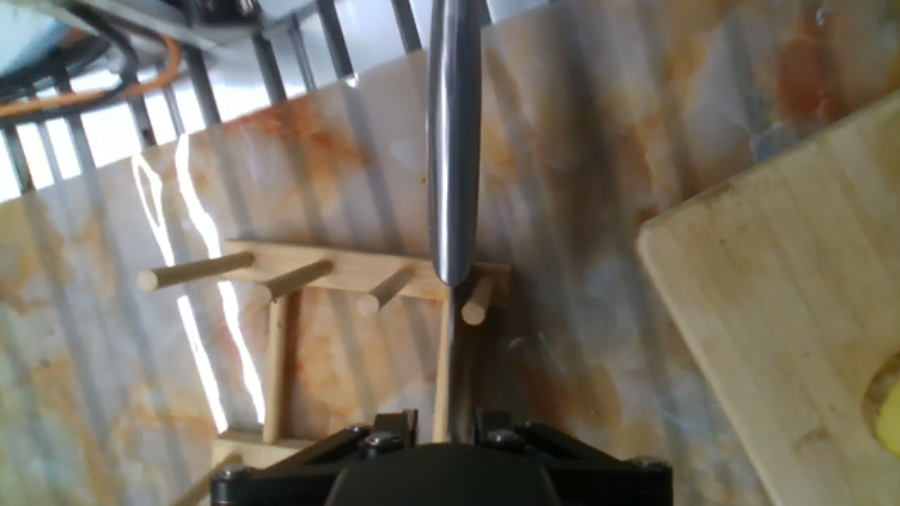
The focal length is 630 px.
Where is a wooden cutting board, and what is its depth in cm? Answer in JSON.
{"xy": [769, 257], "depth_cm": 31.2}
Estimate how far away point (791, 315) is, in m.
0.313
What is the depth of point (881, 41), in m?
0.316
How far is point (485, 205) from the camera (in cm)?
34.3
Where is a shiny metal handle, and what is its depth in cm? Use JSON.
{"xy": [454, 58], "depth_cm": 24.4}
